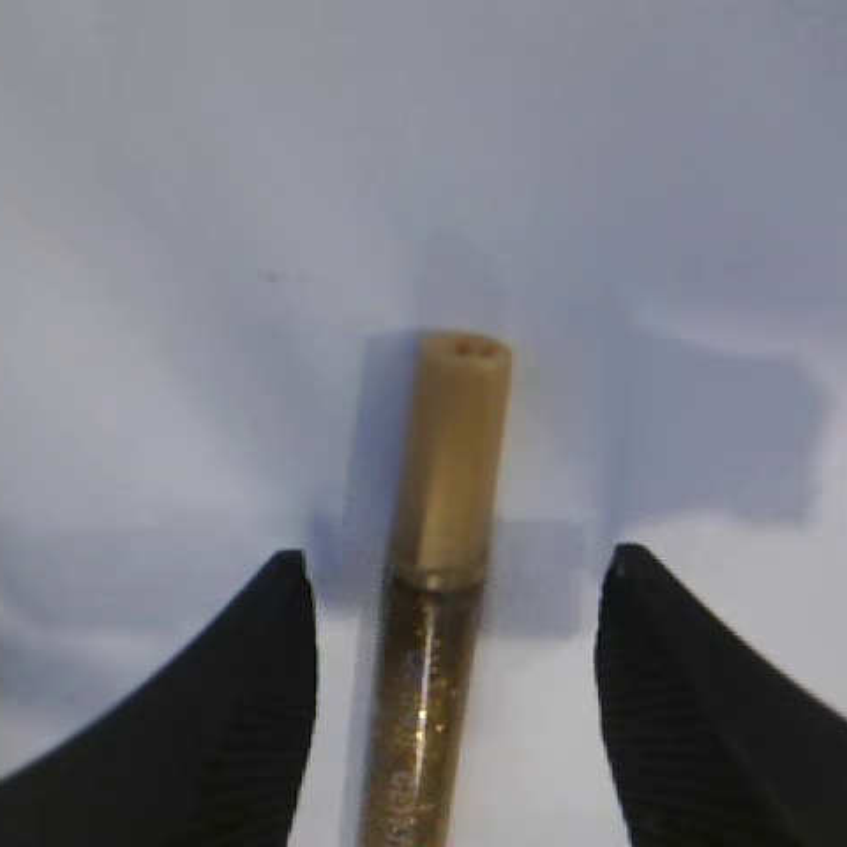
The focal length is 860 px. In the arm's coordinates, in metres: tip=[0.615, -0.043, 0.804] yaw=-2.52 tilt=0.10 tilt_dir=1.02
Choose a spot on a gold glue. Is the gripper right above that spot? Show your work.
Gold glue: pixel (442, 584)
Going straight down, the gripper lands at: (450, 572)
Error right in the image ≈ -0.001 m
Error up in the image ≈ 0.002 m
Image right, in the arm's axes = (cos(yaw), sin(yaw)) = (cos(-2.52), sin(-2.52)) = (-0.813, -0.582)
Image up, in the arm's axes = (-sin(yaw), cos(yaw)) = (0.582, -0.813)
Move = error right · image right + error up · image up = -0.001 · (-0.813, -0.582) + 0.002 · (0.582, -0.813) = (0.002, -0.001) m
Target = tip + move = (0.615, -0.043) + (0.002, -0.001) = (0.617, -0.044) m
Length of the move = √(0.002² + (-0.001)²) = 0.002 m
Lined up (within 0.02 m)? 0.002 < 0.02, so yes
